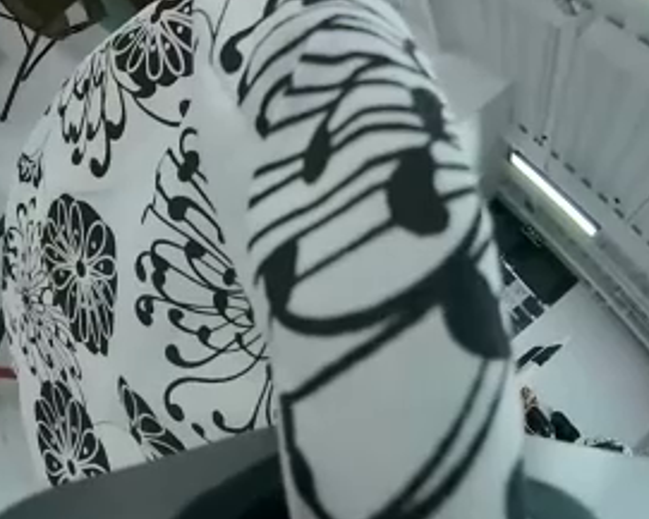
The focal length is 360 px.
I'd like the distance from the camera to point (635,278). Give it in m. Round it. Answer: roughly 3.33 m
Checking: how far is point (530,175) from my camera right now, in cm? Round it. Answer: roughly 319 cm
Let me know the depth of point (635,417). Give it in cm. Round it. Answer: roughly 375 cm
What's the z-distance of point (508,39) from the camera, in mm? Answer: roughly 2569 mm
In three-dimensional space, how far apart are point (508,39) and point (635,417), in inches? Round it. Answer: roughly 201 in
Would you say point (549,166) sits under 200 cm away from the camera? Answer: no
